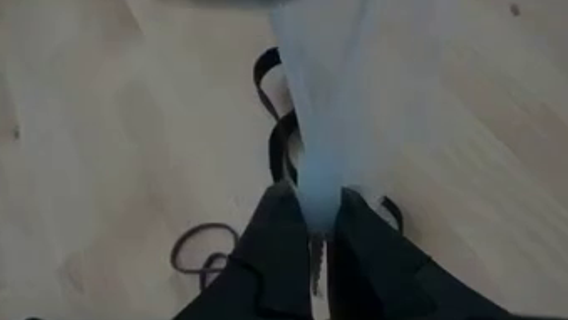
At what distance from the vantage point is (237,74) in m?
0.347

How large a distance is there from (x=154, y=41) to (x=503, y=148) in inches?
9.90

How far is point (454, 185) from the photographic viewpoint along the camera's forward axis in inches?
10.39

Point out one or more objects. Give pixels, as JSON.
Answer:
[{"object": "clear bag", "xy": [329, 72]}]

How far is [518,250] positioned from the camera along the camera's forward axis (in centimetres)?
24.3

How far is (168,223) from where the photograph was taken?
12.90 inches

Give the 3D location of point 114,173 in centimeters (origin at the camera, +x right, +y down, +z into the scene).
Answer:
(-11.4, 0.9, 36.2)

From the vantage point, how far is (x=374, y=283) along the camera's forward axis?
0.224 feet

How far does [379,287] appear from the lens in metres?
0.067

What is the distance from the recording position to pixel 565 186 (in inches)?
9.59

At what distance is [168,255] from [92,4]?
24.2cm

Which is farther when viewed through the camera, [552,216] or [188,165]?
[188,165]

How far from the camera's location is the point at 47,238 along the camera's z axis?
36.7 centimetres

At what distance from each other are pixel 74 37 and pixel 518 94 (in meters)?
0.341

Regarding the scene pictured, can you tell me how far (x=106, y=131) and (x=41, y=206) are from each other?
0.235 ft

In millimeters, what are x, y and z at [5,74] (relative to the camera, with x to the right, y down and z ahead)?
(-245, -75, 461)

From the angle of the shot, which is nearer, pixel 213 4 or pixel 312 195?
pixel 312 195

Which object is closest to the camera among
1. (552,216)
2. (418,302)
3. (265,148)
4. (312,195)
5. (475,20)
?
(418,302)
